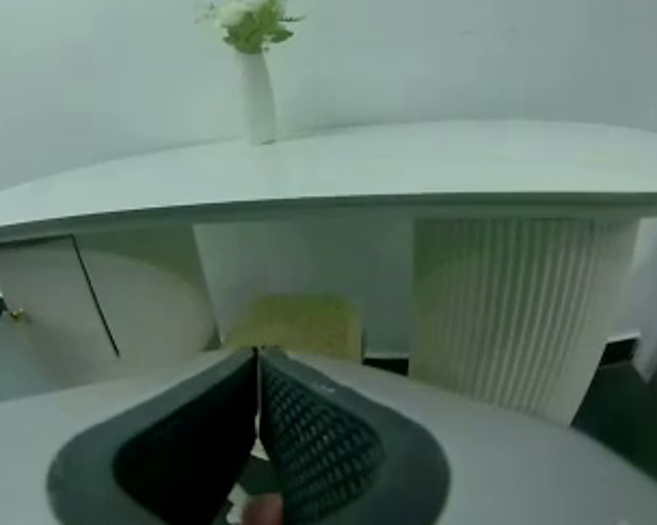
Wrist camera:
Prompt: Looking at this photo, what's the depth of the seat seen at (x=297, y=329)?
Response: 24.7 in.

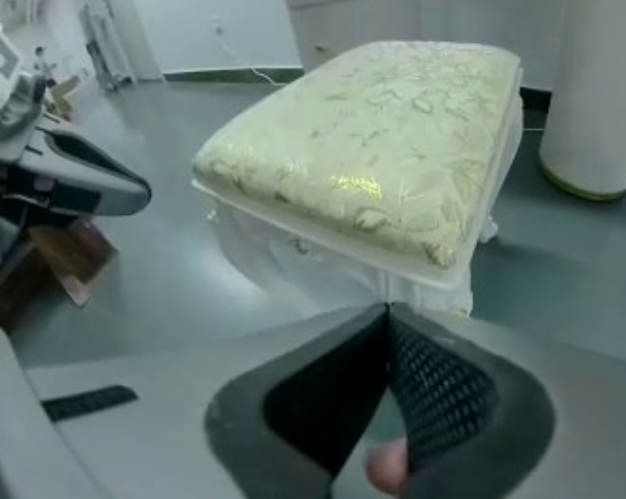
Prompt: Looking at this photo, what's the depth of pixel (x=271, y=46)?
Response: 50.1 in.

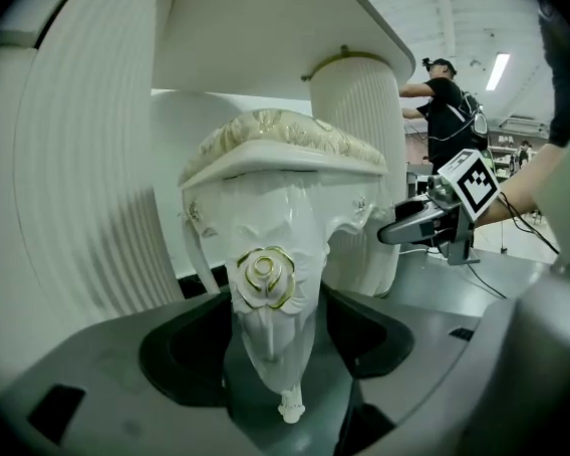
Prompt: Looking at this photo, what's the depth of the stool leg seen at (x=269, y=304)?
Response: 2.6 in.

